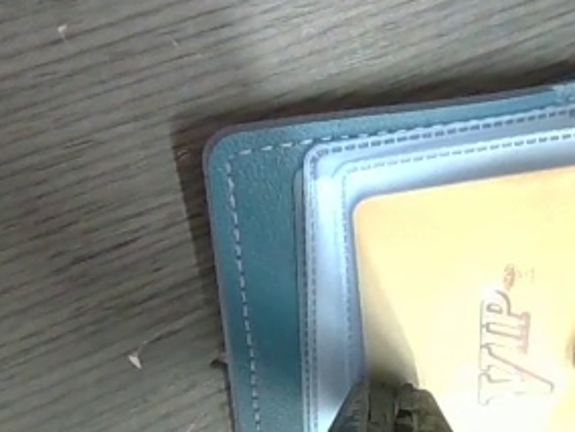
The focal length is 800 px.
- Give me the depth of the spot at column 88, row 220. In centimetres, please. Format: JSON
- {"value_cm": 12.3}
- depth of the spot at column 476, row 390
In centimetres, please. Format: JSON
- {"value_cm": 14.7}
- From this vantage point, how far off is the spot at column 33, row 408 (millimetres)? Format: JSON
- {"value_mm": 132}
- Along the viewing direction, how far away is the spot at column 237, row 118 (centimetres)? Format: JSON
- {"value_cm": 12.5}
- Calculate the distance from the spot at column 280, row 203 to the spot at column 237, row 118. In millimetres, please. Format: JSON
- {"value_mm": 14}
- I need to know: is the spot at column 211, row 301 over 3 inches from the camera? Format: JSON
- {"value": true}
